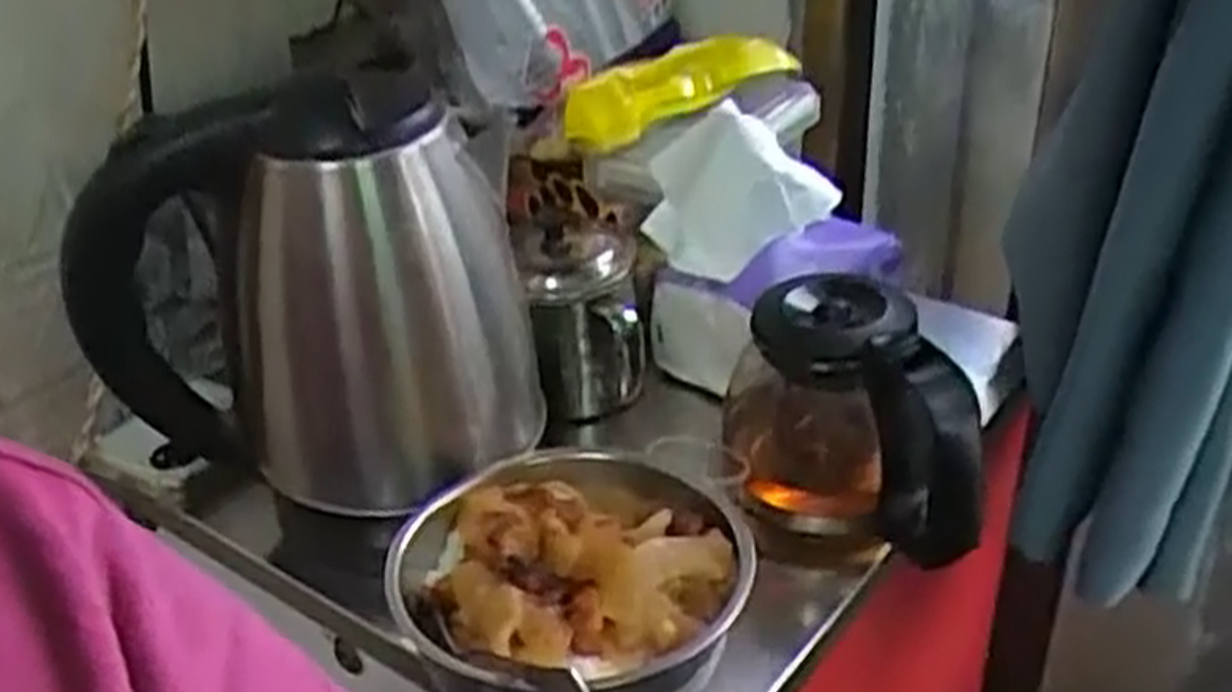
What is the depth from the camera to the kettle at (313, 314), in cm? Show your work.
Opposite edges: (60, 285), (522, 285)
Real size across the view ~ 24.3 cm
Size in the image = 522 - 60 = 462 px
Focal length ~ 1210 px
Distance from the camera = focal length * real size / size in the image = 1210 * 24.3 / 462 = 63.6 cm
